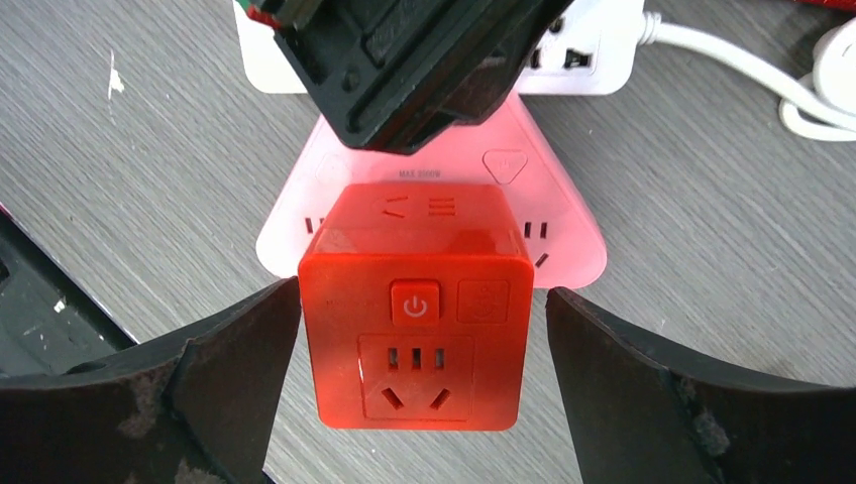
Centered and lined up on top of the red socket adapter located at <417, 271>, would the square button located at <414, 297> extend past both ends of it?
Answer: No.
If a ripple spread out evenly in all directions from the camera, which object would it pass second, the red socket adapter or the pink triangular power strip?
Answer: The pink triangular power strip.
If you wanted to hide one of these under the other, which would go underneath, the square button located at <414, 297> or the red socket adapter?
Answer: The square button.
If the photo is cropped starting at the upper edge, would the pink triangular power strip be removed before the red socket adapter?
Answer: Yes.
